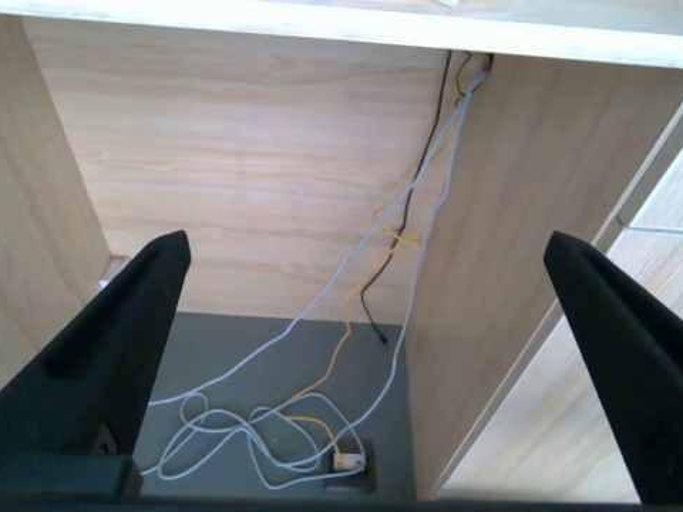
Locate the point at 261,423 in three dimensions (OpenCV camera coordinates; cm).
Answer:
(-19.0, 39.9, 113.5)

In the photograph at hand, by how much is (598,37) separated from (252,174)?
80.4 cm

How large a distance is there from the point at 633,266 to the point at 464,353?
0.416 meters

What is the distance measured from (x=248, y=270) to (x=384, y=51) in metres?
0.629

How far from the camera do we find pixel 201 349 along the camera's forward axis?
1255 mm

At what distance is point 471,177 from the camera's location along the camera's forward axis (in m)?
0.812

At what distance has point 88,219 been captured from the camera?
1.052 m

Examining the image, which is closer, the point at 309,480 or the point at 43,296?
the point at 43,296

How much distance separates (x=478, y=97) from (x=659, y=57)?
55.1 cm

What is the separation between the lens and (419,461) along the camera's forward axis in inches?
41.28

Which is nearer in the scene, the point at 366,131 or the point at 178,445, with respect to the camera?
the point at 366,131

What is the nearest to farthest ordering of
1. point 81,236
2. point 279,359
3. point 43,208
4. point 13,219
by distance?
1. point 13,219
2. point 43,208
3. point 81,236
4. point 279,359

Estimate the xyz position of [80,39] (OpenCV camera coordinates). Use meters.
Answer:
(-0.443, -0.368, 0.818)

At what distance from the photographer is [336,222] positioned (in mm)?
1081

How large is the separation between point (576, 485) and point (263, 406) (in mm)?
684

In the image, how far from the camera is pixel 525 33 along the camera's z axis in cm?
26.2

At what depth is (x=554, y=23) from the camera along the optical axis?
0.263 metres

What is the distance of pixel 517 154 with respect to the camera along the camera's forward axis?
632 mm

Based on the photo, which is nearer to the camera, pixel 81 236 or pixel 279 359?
pixel 81 236

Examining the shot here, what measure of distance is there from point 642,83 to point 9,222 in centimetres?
89.7

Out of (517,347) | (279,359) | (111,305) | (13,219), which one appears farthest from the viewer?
(279,359)

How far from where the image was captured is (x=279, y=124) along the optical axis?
0.916 m

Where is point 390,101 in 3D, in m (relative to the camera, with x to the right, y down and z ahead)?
(0.089, -0.276, 0.870)
